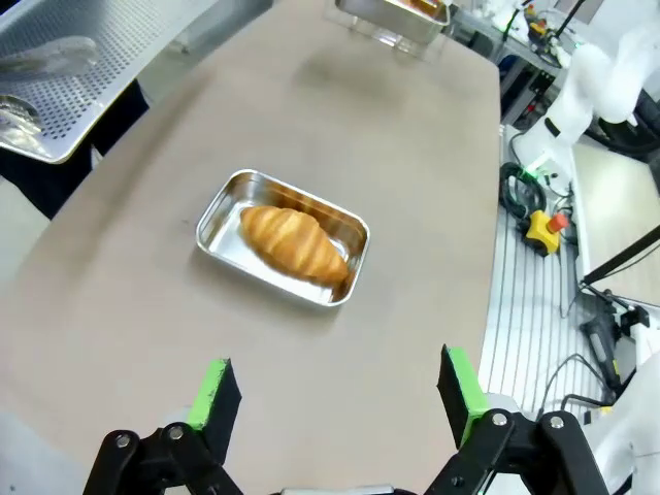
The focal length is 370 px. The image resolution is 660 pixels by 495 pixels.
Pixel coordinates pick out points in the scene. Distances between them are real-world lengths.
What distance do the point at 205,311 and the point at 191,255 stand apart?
2.91 inches

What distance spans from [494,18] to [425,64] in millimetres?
1031

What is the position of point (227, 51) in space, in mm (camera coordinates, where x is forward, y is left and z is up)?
(633, 199, 392)

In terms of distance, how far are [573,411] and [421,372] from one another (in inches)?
18.35

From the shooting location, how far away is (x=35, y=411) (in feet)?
0.955

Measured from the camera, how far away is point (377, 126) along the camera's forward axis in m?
0.632

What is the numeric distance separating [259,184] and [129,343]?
245mm

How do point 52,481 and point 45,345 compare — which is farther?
point 45,345

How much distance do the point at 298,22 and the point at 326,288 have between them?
647mm

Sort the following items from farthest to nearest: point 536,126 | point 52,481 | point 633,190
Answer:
point 633,190 → point 536,126 → point 52,481

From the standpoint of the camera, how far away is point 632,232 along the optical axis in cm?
85.6

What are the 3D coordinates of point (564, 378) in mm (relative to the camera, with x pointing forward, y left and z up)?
(660, -501, -268)

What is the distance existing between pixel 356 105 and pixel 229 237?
1.175 ft

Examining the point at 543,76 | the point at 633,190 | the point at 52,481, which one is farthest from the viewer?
the point at 543,76

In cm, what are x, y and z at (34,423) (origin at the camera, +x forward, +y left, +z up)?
(28.5, 32.3, -18.5)

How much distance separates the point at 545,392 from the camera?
2.083 feet

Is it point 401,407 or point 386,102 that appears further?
point 386,102

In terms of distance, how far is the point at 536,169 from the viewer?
3.014 feet

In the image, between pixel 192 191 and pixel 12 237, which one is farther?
pixel 12 237

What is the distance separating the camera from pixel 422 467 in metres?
0.382

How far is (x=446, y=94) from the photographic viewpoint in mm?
758

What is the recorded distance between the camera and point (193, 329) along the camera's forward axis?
15.40 inches

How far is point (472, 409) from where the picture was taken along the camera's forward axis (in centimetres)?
9.9
